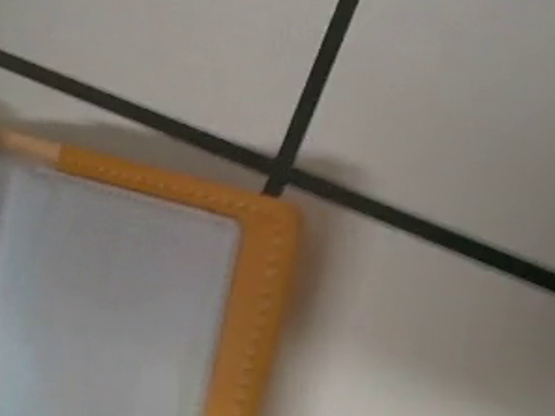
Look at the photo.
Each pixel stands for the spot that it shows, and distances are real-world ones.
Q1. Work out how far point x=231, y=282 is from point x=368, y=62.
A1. Roughly 50 mm.

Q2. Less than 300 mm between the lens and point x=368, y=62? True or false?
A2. True.

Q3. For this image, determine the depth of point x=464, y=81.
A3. Roughly 142 mm.

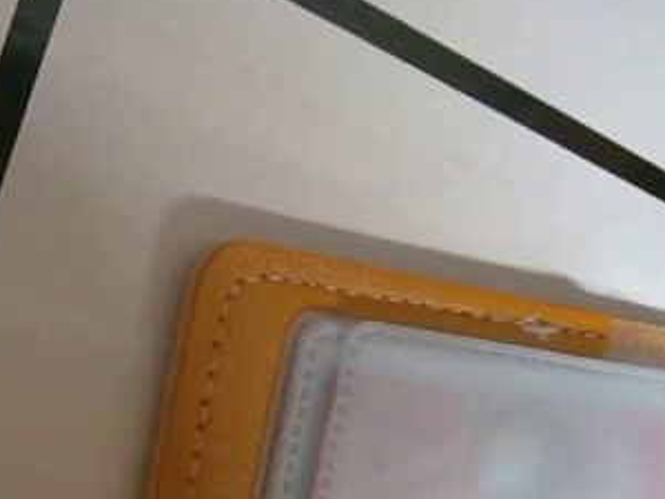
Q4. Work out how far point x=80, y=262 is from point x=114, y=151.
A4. Roughly 12 mm.

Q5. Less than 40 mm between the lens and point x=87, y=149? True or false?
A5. False.

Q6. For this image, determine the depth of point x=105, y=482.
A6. Roughly 90 mm.

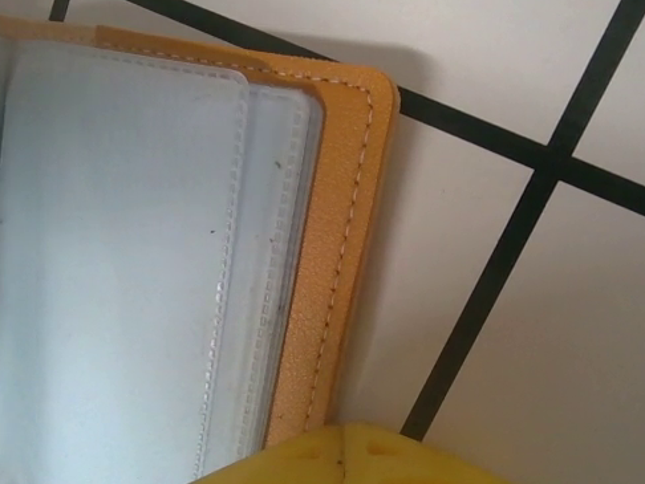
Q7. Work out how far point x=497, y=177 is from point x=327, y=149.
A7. Roughly 27 mm.

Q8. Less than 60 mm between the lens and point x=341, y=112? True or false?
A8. False.

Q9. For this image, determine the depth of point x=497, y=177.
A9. Roughly 82 mm.

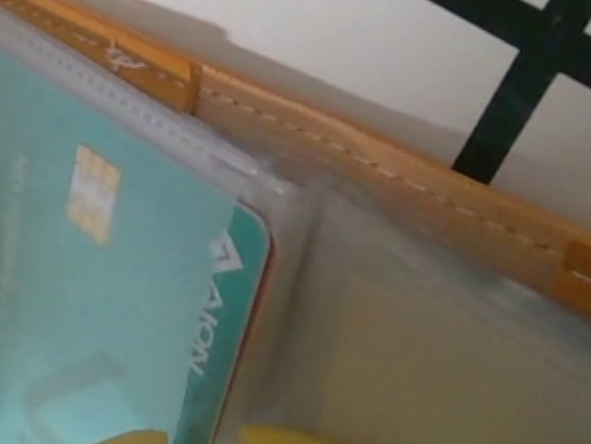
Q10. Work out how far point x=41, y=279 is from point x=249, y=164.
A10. Roughly 42 mm.

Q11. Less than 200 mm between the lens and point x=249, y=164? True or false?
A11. True.

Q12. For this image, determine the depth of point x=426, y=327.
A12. Roughly 80 mm.

